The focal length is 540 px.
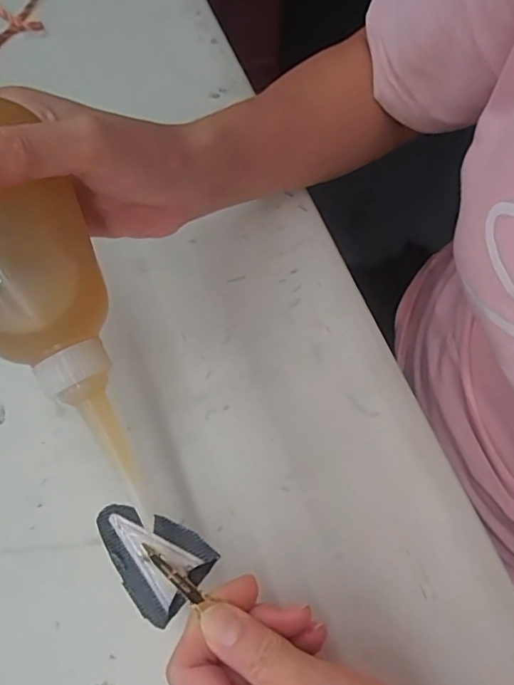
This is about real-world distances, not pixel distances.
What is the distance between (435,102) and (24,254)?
0.270 m

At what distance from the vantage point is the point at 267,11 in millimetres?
1275

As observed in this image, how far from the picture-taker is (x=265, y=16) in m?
1.282

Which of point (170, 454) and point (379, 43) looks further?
point (379, 43)

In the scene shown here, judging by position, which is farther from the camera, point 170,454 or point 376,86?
point 376,86

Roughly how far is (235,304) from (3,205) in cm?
16.9

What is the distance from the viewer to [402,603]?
271 millimetres

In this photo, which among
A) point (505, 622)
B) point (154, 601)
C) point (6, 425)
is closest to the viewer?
point (154, 601)

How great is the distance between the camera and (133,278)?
35.1 cm

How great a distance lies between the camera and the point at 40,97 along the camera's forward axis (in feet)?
0.786

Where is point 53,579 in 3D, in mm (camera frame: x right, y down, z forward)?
(-107, 124, 280)

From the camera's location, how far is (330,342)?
331 mm

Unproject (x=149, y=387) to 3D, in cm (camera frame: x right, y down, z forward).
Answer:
(-6.5, 2.7, 32.1)

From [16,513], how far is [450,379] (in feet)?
0.999

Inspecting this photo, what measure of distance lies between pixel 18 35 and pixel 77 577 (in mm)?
421

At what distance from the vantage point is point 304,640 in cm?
23.1

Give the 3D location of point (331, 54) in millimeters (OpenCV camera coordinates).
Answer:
(53, -207, 384)

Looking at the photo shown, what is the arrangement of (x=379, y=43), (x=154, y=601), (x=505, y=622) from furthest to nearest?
1. (x=379, y=43)
2. (x=505, y=622)
3. (x=154, y=601)

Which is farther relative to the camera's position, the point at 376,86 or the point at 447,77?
the point at 376,86

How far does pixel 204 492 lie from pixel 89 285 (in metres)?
0.139

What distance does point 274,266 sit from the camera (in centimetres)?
35.6

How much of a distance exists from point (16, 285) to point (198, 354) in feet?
0.486

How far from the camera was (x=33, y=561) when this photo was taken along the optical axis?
28.3 cm
